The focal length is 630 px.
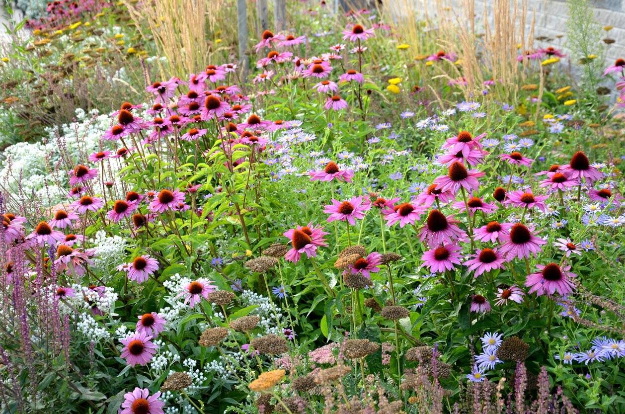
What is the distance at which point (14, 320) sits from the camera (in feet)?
6.63

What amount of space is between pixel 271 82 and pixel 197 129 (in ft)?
5.60

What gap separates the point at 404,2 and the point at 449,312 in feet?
14.4

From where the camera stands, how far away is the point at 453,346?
2184 millimetres

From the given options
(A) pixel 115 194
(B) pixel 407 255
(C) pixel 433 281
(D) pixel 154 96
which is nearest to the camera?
(C) pixel 433 281

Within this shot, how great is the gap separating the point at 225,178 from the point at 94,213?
688 mm

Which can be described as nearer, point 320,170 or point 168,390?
point 168,390

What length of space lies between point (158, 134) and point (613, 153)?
2832mm

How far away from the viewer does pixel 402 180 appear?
3148mm

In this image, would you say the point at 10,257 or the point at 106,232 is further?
the point at 106,232

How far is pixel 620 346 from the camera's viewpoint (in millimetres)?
1851

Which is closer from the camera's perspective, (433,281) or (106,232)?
(433,281)

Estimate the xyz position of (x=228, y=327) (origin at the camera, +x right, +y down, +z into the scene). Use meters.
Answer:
(-0.31, 0.44, 2.29)

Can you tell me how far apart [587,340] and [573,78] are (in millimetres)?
3986

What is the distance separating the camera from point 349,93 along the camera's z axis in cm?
474

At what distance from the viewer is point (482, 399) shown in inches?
77.9

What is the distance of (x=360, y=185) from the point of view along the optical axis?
308 cm

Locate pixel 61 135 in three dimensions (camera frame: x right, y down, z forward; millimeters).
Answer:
(-2089, -595, 5234)

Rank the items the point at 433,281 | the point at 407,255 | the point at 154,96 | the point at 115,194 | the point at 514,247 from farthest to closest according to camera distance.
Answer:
1. the point at 154,96
2. the point at 115,194
3. the point at 407,255
4. the point at 433,281
5. the point at 514,247

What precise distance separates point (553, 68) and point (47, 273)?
4959 millimetres

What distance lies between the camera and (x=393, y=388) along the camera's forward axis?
6.51 ft

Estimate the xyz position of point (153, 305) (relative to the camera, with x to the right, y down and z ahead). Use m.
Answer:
(-0.70, 0.44, 2.78)

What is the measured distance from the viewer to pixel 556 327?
2059 mm
